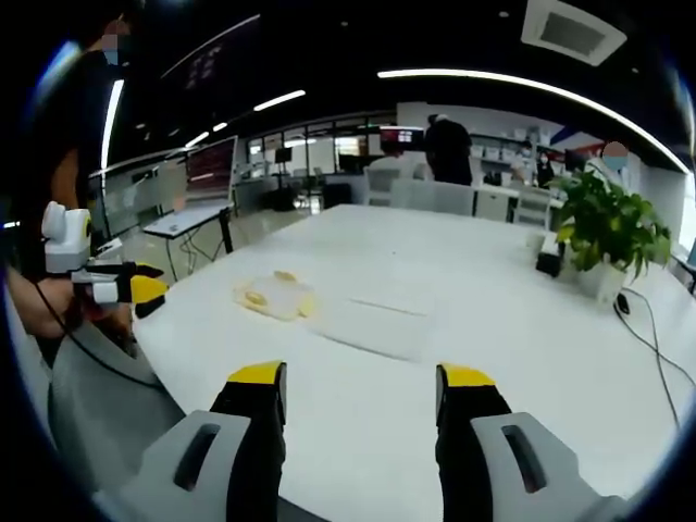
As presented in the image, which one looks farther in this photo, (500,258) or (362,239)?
(362,239)

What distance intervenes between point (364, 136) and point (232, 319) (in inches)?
244.49

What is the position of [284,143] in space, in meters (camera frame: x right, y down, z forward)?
(-1.947, -3.246, 5.303)

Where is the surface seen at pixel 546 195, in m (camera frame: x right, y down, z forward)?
(2.474, -0.915, 2.165)

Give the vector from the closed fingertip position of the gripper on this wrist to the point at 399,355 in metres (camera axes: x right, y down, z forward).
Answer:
(0.048, 0.072, 0.177)

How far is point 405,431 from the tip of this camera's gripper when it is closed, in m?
0.148

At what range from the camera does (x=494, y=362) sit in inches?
10.56

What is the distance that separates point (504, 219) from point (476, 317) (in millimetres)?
2912

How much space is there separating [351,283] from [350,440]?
1.102ft

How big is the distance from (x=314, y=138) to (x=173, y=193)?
13.526 feet

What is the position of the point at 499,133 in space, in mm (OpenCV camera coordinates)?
(3530, -3277, 4235)

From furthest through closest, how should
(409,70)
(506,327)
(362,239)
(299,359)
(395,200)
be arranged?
(409,70)
(395,200)
(362,239)
(506,327)
(299,359)

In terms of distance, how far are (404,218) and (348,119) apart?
18.919ft

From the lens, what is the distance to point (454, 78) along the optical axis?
370.7 centimetres

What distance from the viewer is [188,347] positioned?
0.985ft

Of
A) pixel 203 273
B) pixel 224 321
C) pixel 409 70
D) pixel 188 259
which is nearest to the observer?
pixel 224 321

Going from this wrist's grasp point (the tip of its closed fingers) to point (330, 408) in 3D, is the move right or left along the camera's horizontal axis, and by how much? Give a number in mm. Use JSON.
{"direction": "left", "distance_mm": 43}

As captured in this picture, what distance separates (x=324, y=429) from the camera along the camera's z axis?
0.205 m

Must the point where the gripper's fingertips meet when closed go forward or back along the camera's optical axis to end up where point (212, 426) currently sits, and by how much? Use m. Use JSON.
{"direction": "back", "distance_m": 0.078}

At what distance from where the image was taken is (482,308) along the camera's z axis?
38.8cm

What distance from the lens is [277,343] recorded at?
33.1cm

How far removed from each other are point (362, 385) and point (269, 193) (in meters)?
5.478

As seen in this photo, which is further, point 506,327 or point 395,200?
point 395,200

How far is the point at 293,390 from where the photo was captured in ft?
0.823

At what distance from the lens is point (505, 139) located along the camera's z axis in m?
4.182

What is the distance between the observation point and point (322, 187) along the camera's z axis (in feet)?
16.707

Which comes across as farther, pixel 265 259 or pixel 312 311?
pixel 265 259
